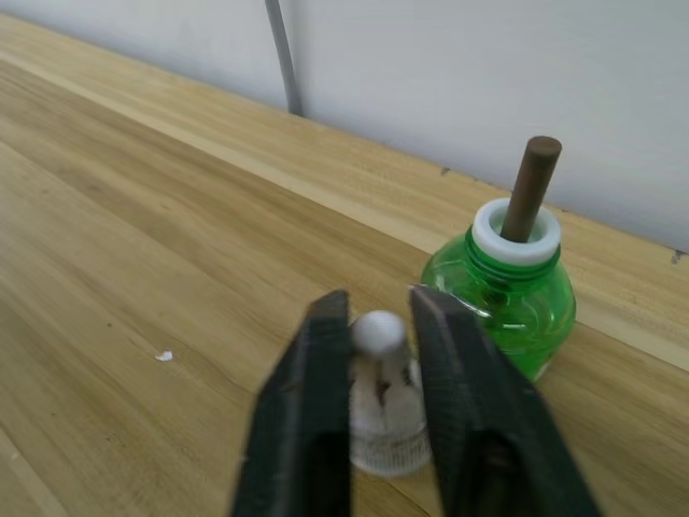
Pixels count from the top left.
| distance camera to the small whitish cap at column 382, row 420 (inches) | 3.9 |
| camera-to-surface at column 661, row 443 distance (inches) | 5.2 |
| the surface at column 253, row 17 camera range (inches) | 10.4 |
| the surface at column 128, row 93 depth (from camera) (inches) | 12.0 |
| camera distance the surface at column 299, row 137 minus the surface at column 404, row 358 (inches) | 6.3 |
